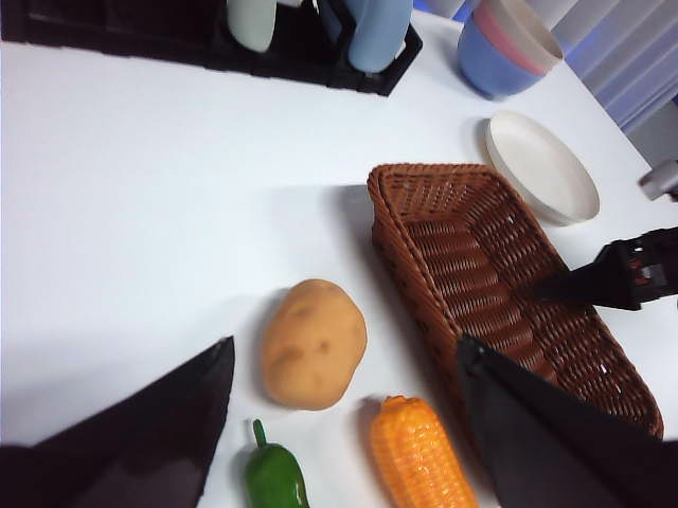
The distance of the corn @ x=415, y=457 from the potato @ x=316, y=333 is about 9.5 cm.
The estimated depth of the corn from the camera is 28.9 cm.
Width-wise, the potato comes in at 6.3 cm.
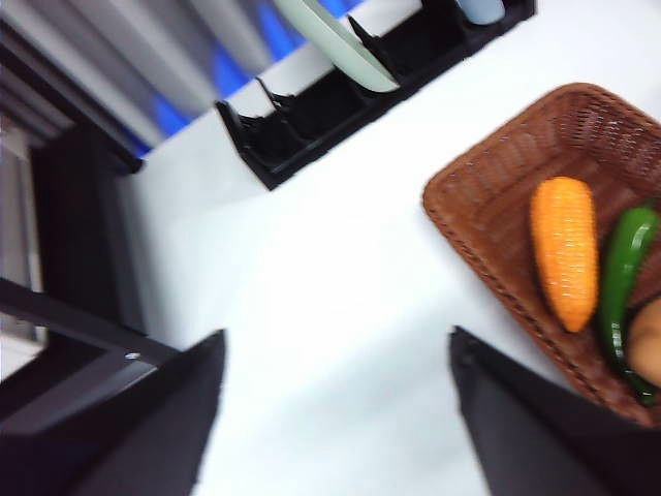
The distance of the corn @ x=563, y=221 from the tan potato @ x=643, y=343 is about 11.6 cm.
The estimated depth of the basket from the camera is 46.8 cm.
